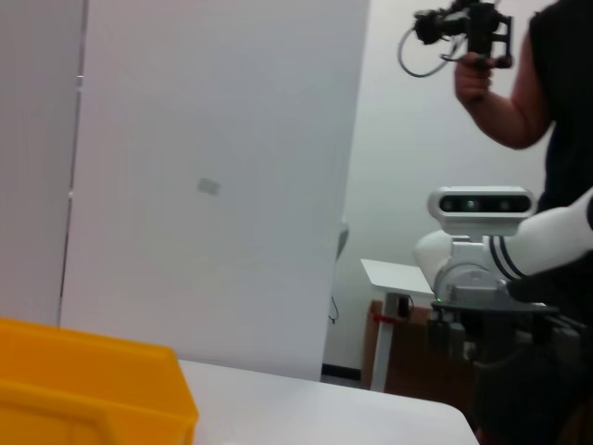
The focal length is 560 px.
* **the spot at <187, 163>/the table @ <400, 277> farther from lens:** table @ <400, 277>
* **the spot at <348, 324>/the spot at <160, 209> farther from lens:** spot at <348, 324>
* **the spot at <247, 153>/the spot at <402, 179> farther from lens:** spot at <402, 179>
